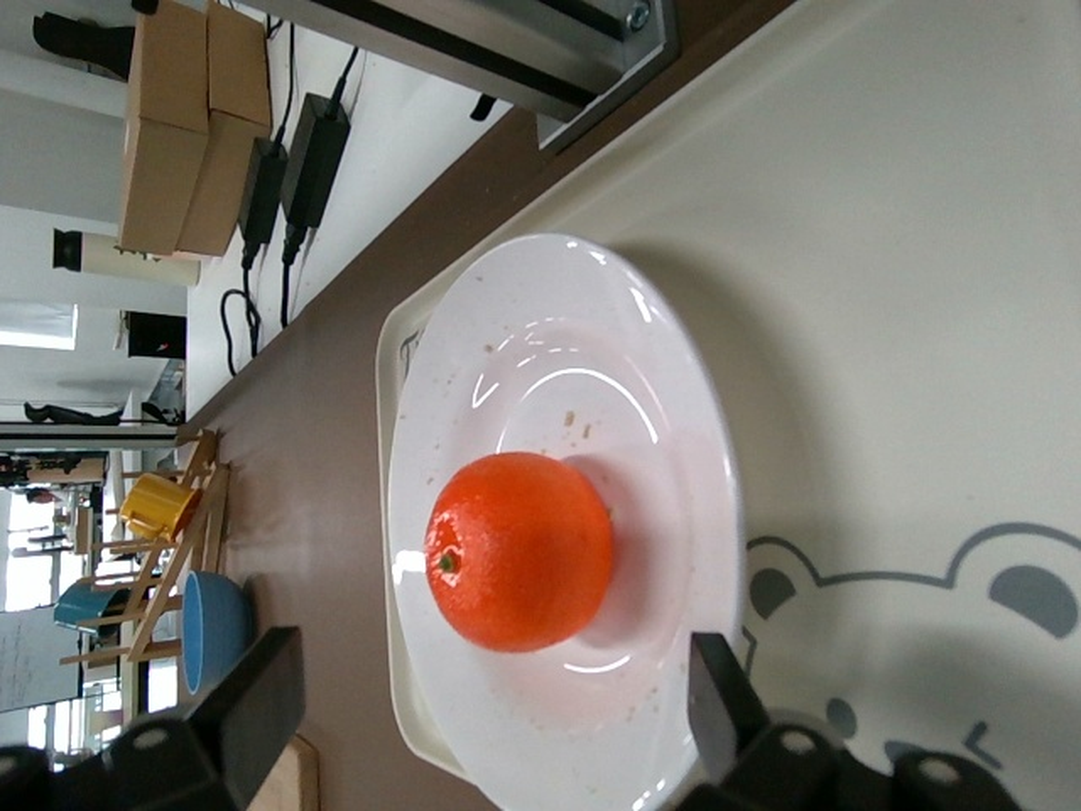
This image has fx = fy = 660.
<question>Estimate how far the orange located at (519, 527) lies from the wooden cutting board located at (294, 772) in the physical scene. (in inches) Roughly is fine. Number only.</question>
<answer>19</answer>
